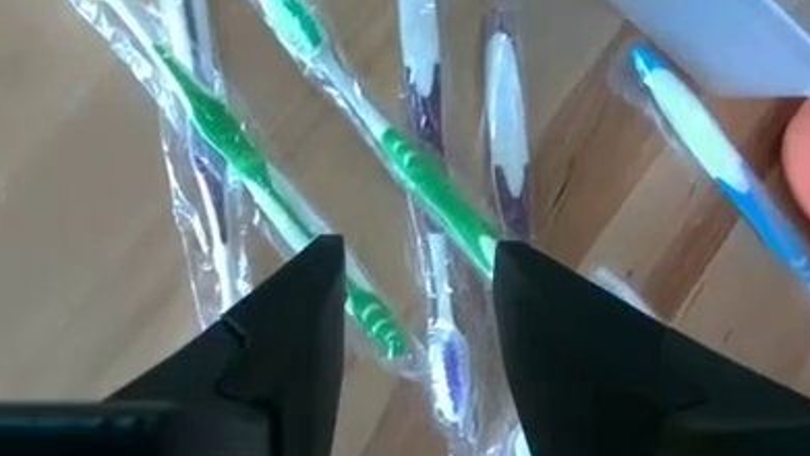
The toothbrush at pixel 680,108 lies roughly 7.6 inches from the fingertips.
